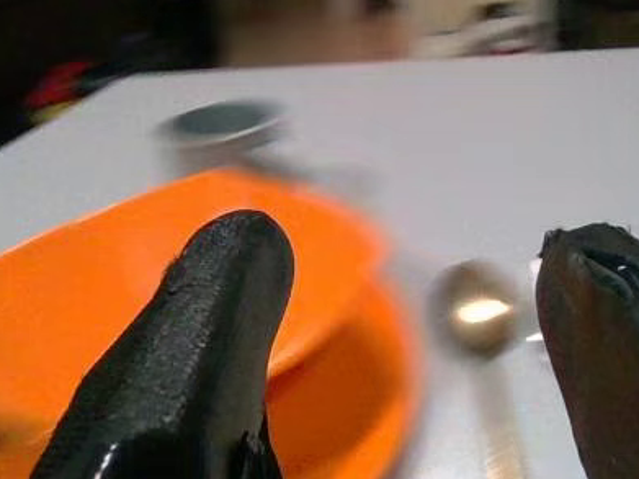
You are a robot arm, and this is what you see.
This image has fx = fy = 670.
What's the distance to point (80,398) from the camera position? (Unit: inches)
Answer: 3 inches
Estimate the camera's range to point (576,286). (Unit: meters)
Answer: 0.09 meters
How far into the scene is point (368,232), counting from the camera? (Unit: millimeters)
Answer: 318 millimeters
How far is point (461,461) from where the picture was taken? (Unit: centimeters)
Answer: 27 centimeters
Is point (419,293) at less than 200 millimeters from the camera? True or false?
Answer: False
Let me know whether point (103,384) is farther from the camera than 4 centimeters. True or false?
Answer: True
